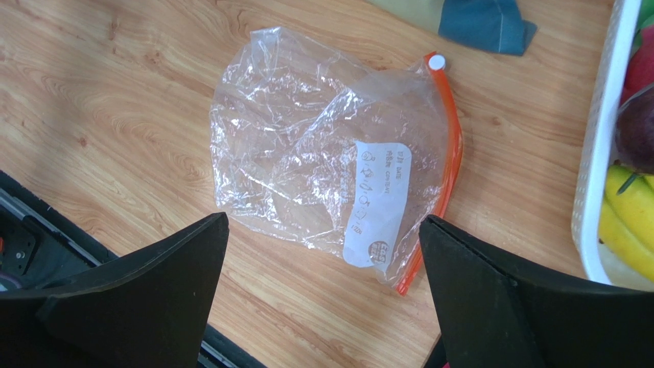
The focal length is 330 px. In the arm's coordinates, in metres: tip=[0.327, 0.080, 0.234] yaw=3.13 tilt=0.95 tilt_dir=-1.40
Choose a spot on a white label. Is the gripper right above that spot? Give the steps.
White label: pixel (382, 157)
Spot straight below the gripper: (370, 208)
Error right in the picture ≈ 0.013 m
Error up in the picture ≈ 0.048 m
Picture right, in the arm's axes = (cos(yaw), sin(yaw)) = (cos(3.13), sin(3.13)) = (-1.000, 0.012)
Picture up, in the arm's axes = (-sin(yaw), cos(yaw)) = (-0.012, -1.000)
Move = error right × picture right + error up × picture up = 0.013 × (-1.000, 0.012) + 0.048 × (-0.012, -1.000) = (-0.014, -0.048) m
New position = tip + move = (0.327, 0.080) + (-0.014, -0.048) = (0.313, 0.032) m
Length of the move = √((-0.014)² + (-0.048)²) = 0.050 m
Lined up (within 0.02 m)? 0.050 ≥ 0.02, so no
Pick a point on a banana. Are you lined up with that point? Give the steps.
Banana: pixel (625, 246)
Spot straight below the gripper: (370, 208)
Error right in the picture ≈ 0.209 m
Error up in the picture ≈ -0.031 m
Picture right, in the arm's axes = (cos(yaw), sin(yaw)) = (cos(3.13), sin(3.13)) = (-1.000, 0.012)
Picture up, in the arm's axes = (-sin(yaw), cos(yaw)) = (-0.012, -1.000)
Move = error right × picture right + error up × picture up = 0.209 × (-1.000, 0.012) + (-0.031) × (-0.012, -1.000) = (-0.209, 0.034) m
New position = tip + move = (0.327, 0.080) + (-0.209, 0.034) = (0.118, 0.114) m
Length of the move = √((-0.209)² + 0.034²) = 0.212 m
Lined up (within 0.02 m)? 0.212 ≥ 0.02, so no
